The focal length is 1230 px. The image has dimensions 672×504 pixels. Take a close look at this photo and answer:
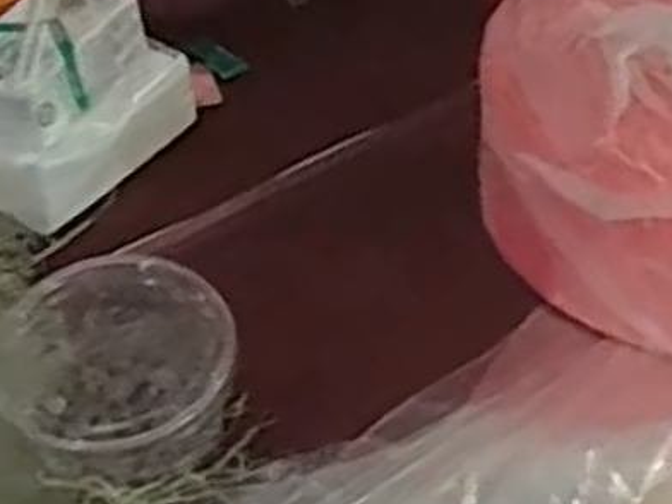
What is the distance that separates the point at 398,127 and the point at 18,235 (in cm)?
23.4

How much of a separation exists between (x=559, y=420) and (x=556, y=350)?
0.184 feet

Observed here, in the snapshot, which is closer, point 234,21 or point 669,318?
point 669,318

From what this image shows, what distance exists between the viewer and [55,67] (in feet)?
2.310

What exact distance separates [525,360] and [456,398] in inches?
1.71

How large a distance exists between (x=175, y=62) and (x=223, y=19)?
144 mm

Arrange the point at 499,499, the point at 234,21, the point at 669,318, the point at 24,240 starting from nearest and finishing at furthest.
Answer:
the point at 499,499, the point at 669,318, the point at 24,240, the point at 234,21

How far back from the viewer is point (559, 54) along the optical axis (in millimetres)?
577

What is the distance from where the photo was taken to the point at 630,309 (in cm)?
63.8

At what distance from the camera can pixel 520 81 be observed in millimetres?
629

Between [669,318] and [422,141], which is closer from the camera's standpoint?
[669,318]

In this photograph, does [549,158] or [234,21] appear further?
[234,21]

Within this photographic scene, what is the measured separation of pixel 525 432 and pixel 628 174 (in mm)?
141

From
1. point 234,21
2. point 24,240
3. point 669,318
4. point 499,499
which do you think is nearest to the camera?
point 499,499

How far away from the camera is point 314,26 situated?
0.898 meters

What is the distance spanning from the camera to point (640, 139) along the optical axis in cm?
54.8

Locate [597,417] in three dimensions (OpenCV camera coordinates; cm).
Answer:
(13.2, 8.4, 61.6)

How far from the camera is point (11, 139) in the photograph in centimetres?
70.4

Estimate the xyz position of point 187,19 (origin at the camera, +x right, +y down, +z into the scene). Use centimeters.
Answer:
(-10.5, -16.5, 88.8)

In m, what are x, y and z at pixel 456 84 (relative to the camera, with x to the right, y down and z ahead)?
(0.078, -0.108, 0.792)

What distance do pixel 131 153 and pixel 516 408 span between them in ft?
0.940

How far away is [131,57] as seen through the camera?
756 mm

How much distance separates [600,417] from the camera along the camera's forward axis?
61.6 cm
